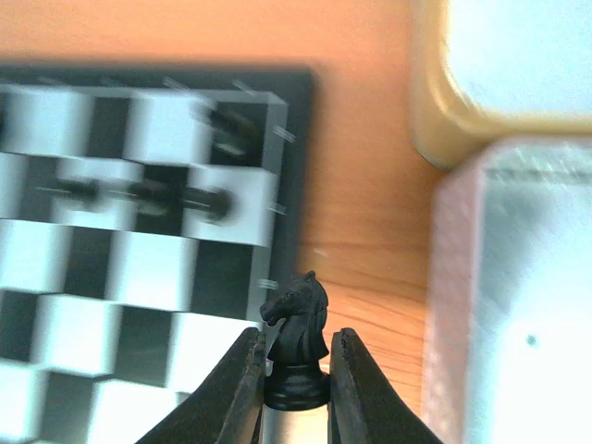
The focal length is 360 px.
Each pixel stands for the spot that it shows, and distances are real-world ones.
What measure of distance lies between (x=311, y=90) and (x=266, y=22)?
0.168 ft

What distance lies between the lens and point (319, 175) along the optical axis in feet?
0.54

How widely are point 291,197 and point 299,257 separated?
0.03 metres

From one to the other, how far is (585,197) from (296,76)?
130mm

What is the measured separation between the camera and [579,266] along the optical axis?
0.14 metres

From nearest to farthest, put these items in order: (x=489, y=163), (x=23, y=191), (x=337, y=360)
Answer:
(x=337, y=360) → (x=489, y=163) → (x=23, y=191)

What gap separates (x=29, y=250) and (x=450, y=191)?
0.18 metres

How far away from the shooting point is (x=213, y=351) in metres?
0.15

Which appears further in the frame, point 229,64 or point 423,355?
point 229,64

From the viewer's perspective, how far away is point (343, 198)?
0.535 feet

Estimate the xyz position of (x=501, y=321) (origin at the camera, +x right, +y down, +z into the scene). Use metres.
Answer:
(0.084, 0.041, 0.146)

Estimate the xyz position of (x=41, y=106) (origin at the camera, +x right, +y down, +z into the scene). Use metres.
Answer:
(-0.121, -0.054, 0.171)

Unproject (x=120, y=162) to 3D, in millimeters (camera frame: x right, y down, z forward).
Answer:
(-79, -26, 162)

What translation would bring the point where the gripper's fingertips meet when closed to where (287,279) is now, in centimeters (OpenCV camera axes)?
(-0.5, -0.8, 5.2)

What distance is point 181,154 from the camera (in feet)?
0.52

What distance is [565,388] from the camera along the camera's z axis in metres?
0.14

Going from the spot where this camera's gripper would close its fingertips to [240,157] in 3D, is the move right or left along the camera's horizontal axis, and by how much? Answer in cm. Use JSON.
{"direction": "left", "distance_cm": 2.5}

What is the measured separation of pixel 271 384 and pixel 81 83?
163 mm

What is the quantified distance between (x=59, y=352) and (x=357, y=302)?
13.3cm

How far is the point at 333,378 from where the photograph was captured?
79 millimetres

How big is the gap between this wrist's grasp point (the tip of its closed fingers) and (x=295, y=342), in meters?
0.01

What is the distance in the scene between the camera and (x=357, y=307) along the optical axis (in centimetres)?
15.8

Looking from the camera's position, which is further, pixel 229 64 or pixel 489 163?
pixel 229 64

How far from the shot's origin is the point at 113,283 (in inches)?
6.19

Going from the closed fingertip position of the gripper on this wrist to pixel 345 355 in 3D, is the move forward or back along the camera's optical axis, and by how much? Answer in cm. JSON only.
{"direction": "back", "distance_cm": 2.2}

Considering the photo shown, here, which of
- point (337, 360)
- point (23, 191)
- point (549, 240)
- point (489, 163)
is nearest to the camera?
point (337, 360)

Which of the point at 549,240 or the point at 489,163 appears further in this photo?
the point at 549,240
